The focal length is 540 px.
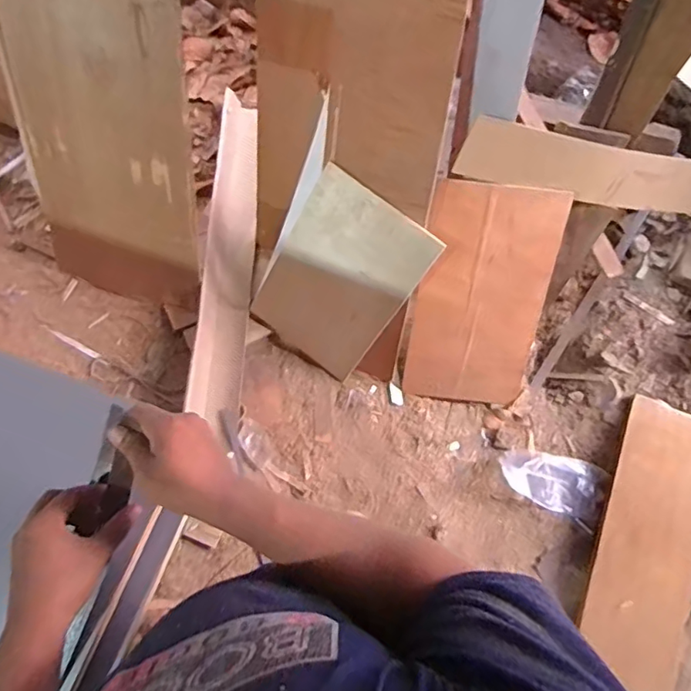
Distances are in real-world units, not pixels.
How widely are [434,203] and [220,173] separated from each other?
2.631 feet

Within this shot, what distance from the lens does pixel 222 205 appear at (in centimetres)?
175.5

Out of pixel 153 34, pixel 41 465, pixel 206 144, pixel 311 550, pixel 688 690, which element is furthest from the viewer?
pixel 206 144

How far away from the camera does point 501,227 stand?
1.40 m

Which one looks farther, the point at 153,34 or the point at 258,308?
the point at 258,308

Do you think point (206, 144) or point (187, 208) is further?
point (206, 144)

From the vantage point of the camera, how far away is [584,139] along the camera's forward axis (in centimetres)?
129.8

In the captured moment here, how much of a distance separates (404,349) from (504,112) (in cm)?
66.4

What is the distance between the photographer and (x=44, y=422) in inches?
40.87

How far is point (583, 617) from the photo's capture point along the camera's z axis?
1445 millimetres

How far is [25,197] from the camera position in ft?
6.19

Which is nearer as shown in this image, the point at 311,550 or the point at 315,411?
the point at 311,550

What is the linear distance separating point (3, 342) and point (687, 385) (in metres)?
2.16

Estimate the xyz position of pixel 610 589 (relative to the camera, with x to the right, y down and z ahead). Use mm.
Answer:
(715, 659, 1456)

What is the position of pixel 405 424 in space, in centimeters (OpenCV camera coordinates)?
(17.8, 23.6, 161.0)

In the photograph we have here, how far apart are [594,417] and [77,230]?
68.19 inches

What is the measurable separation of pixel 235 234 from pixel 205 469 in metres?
1.35

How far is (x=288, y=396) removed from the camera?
1.62 m

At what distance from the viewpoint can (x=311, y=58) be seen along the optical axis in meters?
1.29

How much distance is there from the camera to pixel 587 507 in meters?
1.55

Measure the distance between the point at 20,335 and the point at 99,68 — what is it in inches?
34.77

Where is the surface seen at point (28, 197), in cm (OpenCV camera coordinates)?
(-110.9, -51.6, 188.5)

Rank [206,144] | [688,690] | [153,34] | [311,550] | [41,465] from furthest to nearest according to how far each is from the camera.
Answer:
[206,144] → [688,690] → [153,34] → [41,465] → [311,550]
